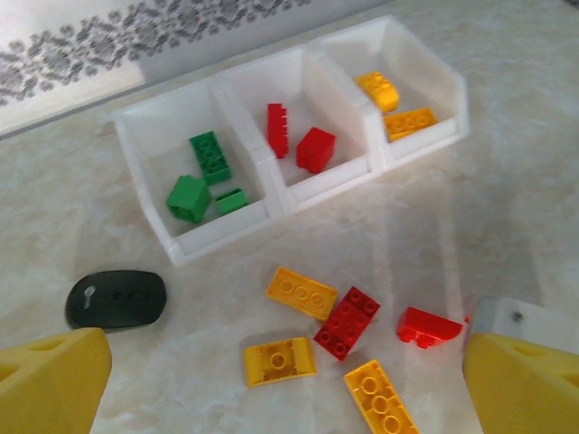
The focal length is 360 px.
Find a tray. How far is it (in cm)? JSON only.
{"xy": [226, 233], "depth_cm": 35.3}
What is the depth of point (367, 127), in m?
0.367
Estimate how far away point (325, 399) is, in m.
0.308
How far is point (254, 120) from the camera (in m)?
0.470
